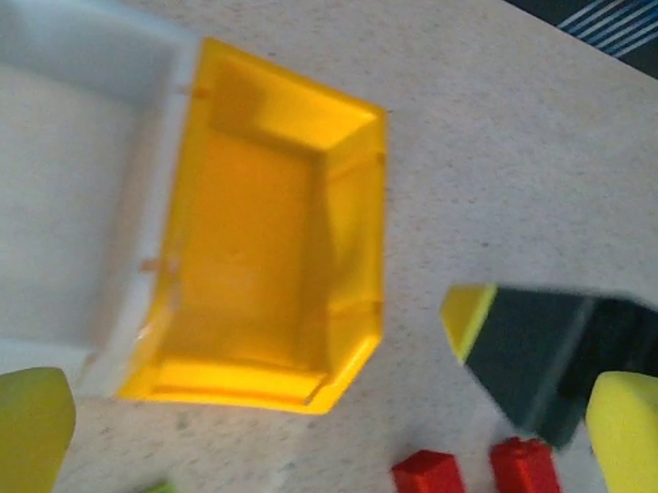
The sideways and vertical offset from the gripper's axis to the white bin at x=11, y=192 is 16.9 cm to the left and 4.8 cm down.
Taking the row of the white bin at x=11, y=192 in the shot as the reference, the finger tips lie below it.
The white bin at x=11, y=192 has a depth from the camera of 27.7 cm.
